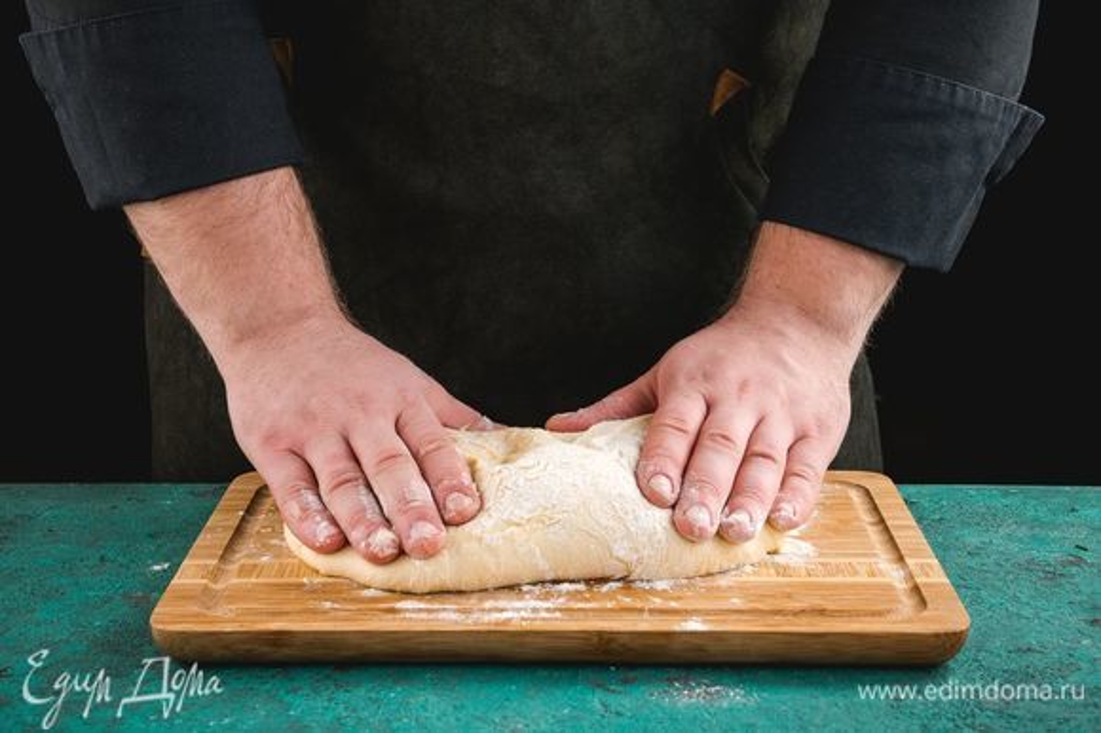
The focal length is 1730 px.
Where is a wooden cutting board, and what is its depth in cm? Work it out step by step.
Location: (579, 621)
Edge pixels: (158, 604), (955, 599)
Apparent size = √((955 − 158)² + (604 − 599)²) = 797 px
Real size ≈ 36.5 cm
Depth = focal length × real size / apparent size = 1730 × 36.5 / 797 = 79.2 cm
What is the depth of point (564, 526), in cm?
82.8
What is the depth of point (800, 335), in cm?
90.2
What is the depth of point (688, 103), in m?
0.97
